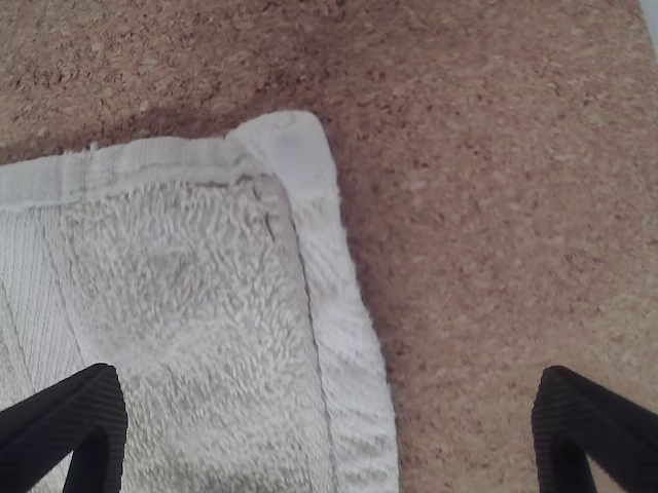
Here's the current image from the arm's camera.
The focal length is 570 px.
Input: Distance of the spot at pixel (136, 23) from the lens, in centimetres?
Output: It's roughly 9.6 cm from the lens.
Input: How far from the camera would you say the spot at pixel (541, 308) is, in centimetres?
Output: I'd say 10.9 cm.
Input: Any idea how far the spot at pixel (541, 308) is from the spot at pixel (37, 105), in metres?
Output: Roughly 0.115 m.
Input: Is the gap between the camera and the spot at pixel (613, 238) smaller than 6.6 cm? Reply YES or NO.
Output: NO.
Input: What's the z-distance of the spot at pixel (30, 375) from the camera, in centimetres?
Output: About 11.8 cm.
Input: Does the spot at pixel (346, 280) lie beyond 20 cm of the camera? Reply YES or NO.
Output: NO.
